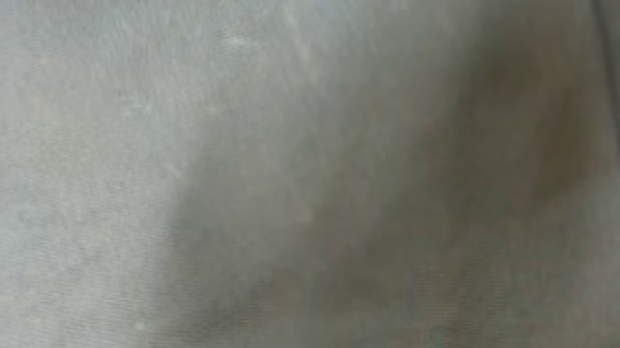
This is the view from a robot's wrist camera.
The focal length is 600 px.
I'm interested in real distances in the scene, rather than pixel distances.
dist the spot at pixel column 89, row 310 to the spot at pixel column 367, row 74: 9.8 centimetres
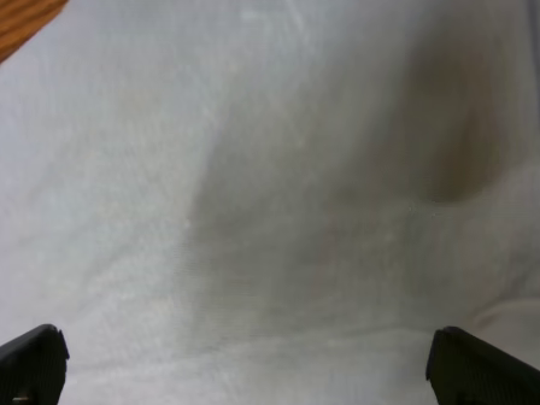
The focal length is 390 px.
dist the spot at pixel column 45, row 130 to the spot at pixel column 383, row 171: 13.7 centimetres
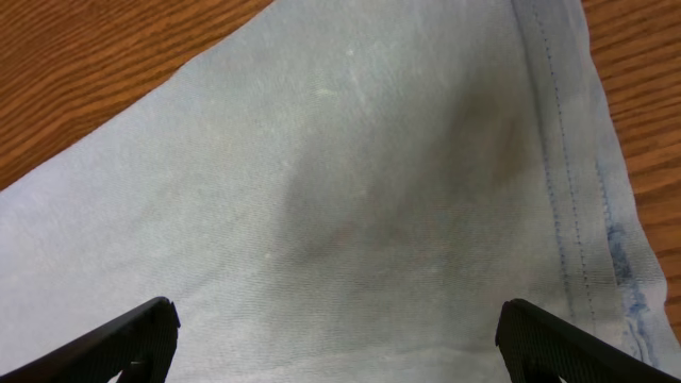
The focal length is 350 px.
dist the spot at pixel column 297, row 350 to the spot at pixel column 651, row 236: 15.6 centimetres
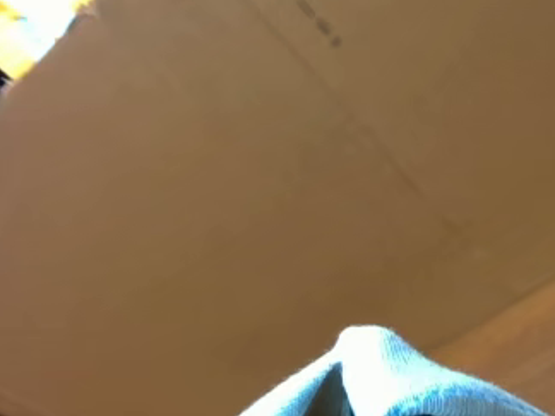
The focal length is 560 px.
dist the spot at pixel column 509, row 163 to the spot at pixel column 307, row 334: 44.8 centimetres
